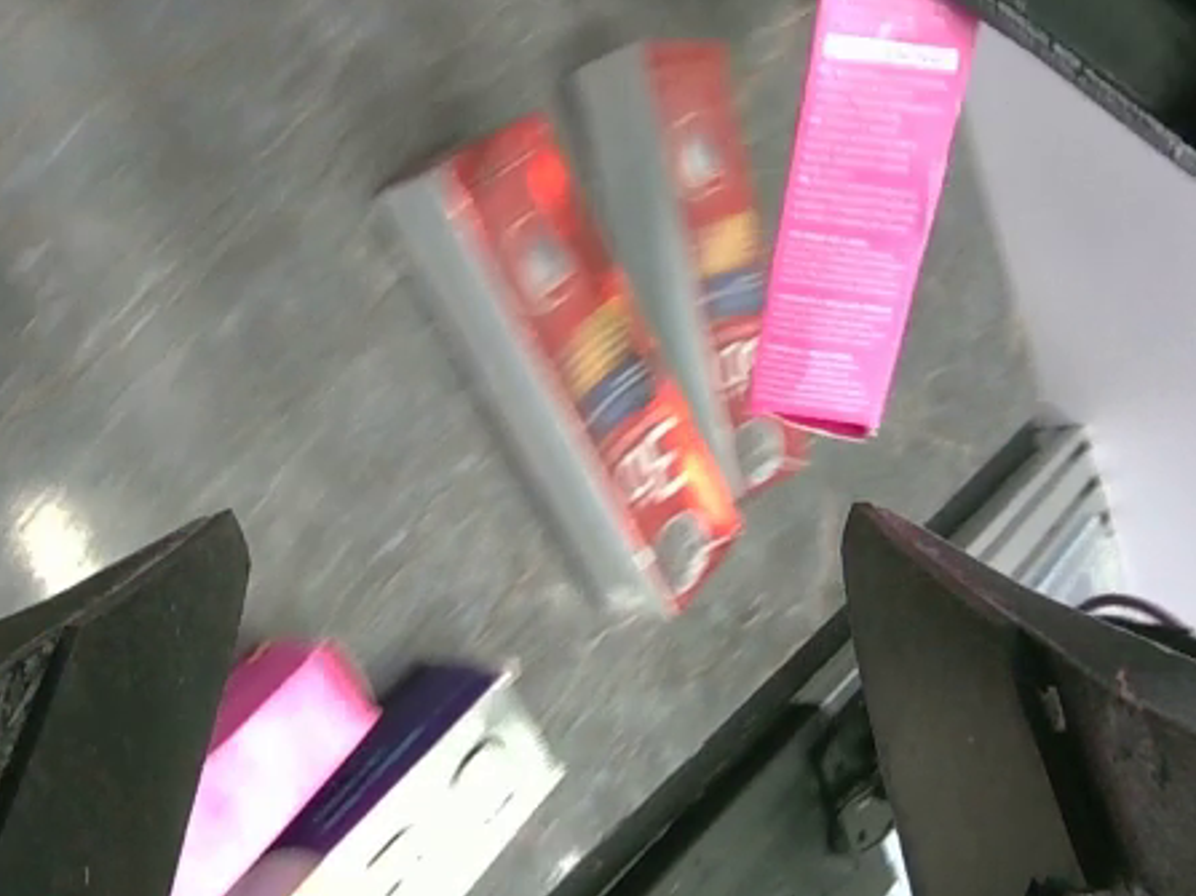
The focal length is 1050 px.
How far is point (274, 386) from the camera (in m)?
0.349
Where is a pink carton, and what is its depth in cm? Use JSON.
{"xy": [892, 54], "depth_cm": 21.7}
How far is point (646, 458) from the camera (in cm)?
41.3
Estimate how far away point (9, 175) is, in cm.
30.0
